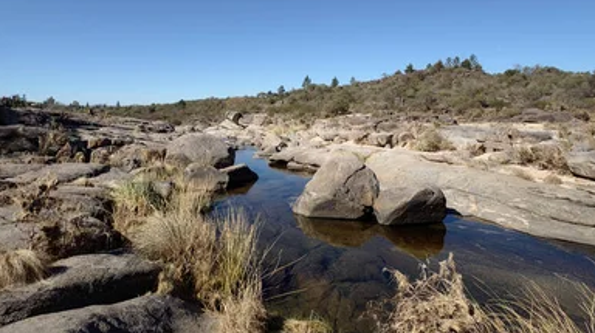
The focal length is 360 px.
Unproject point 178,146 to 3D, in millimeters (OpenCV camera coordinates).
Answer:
(-4507, -746, 13219)

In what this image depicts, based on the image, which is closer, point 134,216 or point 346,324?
point 346,324

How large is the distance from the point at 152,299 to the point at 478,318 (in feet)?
9.81

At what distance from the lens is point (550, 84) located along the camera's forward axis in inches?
1430

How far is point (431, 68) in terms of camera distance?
185 ft

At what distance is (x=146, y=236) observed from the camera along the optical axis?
4.38 meters

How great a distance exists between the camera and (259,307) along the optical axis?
11.6 ft

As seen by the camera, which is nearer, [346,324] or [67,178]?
[346,324]

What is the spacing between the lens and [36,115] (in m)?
16.5

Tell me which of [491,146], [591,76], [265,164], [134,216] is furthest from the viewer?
[591,76]

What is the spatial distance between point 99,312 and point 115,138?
14343mm

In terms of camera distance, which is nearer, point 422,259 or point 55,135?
point 422,259

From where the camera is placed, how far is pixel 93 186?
7.67 metres

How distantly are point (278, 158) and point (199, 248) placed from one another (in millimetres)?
12292

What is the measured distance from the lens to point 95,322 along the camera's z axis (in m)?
2.74

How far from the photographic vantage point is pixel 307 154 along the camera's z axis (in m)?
15.5

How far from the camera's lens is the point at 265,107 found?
1946 inches

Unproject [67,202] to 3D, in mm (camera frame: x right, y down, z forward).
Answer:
(-3789, 587, 5573)

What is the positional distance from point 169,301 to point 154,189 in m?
4.23

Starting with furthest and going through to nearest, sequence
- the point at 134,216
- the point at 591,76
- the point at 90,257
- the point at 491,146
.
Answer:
the point at 591,76
the point at 491,146
the point at 134,216
the point at 90,257

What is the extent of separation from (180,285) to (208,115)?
161ft

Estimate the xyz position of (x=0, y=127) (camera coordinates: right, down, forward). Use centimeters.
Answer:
(-1084, -141, 1222)

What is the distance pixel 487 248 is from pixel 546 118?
18200 mm
